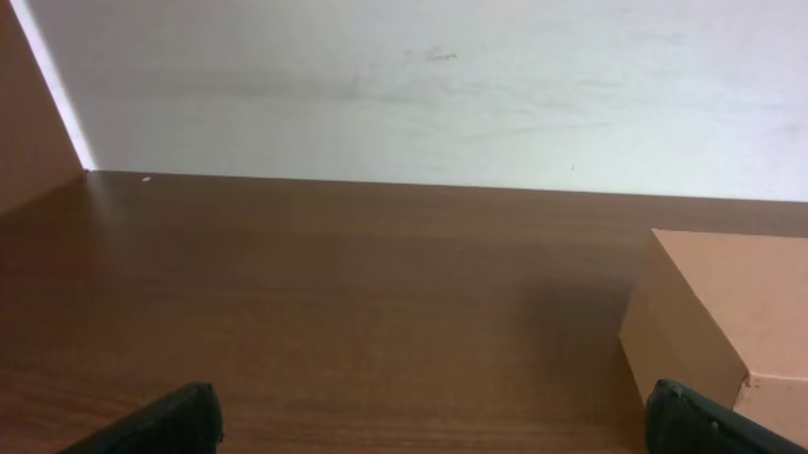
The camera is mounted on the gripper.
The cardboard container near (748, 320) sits 18.5 cm from the gripper's fingertips.
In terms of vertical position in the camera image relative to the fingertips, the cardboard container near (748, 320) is further up.
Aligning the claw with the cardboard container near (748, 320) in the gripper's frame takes 14.8 cm right and 5.0 cm down.
